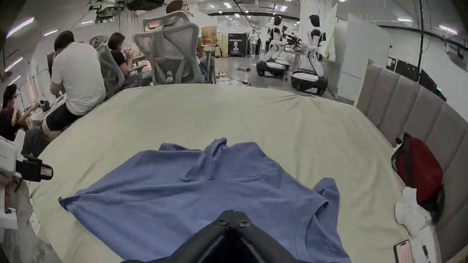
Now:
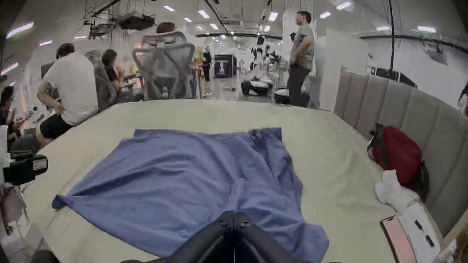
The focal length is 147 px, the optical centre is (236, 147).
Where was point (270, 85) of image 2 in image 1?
[287, 67]
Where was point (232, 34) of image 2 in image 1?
[246, 13]
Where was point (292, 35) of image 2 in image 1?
[310, 17]
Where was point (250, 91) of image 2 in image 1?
[265, 73]
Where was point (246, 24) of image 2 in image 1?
[261, 3]
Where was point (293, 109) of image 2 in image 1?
[314, 102]
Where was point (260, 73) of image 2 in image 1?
[276, 54]
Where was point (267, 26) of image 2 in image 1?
[284, 6]
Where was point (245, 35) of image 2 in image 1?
[260, 15]
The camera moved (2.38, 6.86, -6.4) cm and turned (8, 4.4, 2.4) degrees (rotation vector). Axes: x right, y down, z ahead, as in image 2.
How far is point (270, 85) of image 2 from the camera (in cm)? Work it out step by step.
Same point in image 1: (287, 67)
Lens distortion: too large to triangulate
Depth by eye: about 351.0 cm
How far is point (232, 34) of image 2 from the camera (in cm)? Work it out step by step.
Same point in image 1: (246, 13)
Lens distortion: too large to triangulate
Depth by eye: about 613.7 cm
